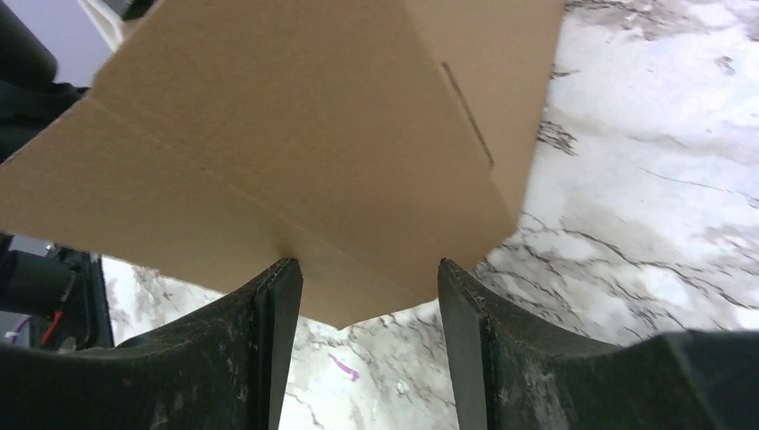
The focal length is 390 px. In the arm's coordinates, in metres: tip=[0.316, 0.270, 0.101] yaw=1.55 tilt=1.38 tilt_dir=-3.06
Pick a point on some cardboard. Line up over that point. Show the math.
Cardboard: at (307, 130)
Where the gripper would land: (446, 316)
Error right in the picture ≈ 0.014 m (as if seen from straight overhead; perspective puts the point's pixel left of the landing spot)
Error up in the picture ≈ 0.017 m
Picture right, in the arm's axes = (cos(yaw), sin(yaw)) = (cos(1.55), sin(1.55)) = (0.021, 1.000)
Picture up, in the arm's axes = (-sin(yaw), cos(yaw)) = (-1.000, 0.021)
Move = error right × picture right + error up × picture up = 0.014 × (0.021, 1.000) + 0.017 × (-1.000, 0.021) = (-0.017, 0.014) m
Goal = tip + move = (0.316, 0.270) + (-0.017, 0.014) = (0.299, 0.284) m
Distance to move = √((-0.017)² + 0.014²) = 0.022 m
Lined up before the move (within 0.02 m)? 0.022 ≥ 0.02, so no
